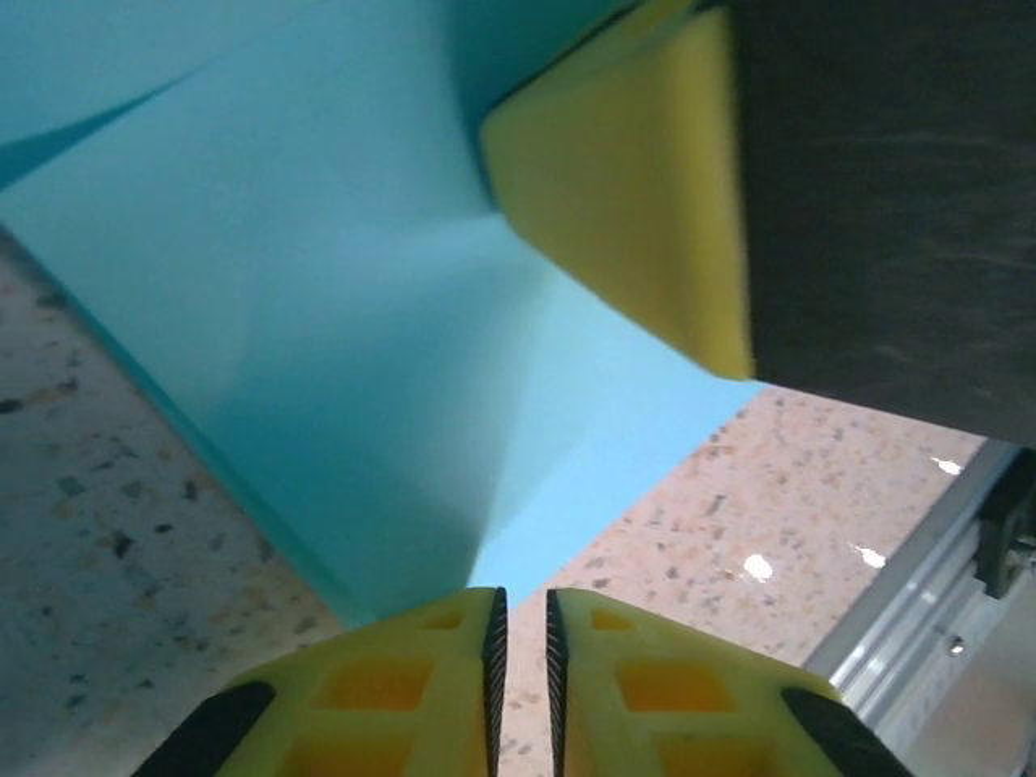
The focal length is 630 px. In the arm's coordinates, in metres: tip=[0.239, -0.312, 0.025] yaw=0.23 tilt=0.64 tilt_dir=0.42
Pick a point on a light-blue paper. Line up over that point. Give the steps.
Light-blue paper: at (324, 324)
Where the gripper would land: (475, 570)
Offset right in the image ≈ -0.020 m
Offset up in the image ≈ 0.045 m
Image right, in the arm's axes = (cos(yaw), sin(yaw)) = (cos(0.23), sin(0.23)) = (0.974, 0.228)
Image up, in the arm's axes = (-sin(yaw), cos(yaw)) = (-0.228, 0.974)
Move = offset right × image right + offset up × image up = -0.020 × (0.974, 0.228) + 0.045 × (-0.228, 0.974) = (-0.030, 0.039) m
New position = tip + move = (0.239, -0.312) + (-0.030, 0.039) = (0.209, -0.273) m
Distance to move = √((-0.030)² + 0.039²) = 0.049 m
Lined up already (within 0.02 m)? 0.049 ≥ 0.02, so no
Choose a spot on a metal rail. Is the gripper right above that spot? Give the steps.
Metal rail: at (931, 551)
Where the gripper would land: (475, 570)
Offset right in the image ≈ 0.203 m
Offset up in the image ≈ -0.079 m (measured parallel to the ground, though from here the point appears above the landing spot)
Image right, in the arm's axes = (cos(yaw), sin(yaw)) = (cos(0.23), sin(0.23)) = (0.974, 0.228)
Image up, in the arm's axes = (-sin(yaw), cos(yaw)) = (-0.228, 0.974)
Move = offset right × image right + offset up × image up = 0.203 × (0.974, 0.228) + (-0.079) × (-0.228, 0.974) = (0.216, -0.031) m
New position = tip + move = (0.239, -0.312) + (0.216, -0.031) = (0.455, -0.343) m
Distance to move = √(0.216² + (-0.031)²) = 0.218 m
Lined up (within 0.02 m)? 0.218 ≥ 0.02, so no
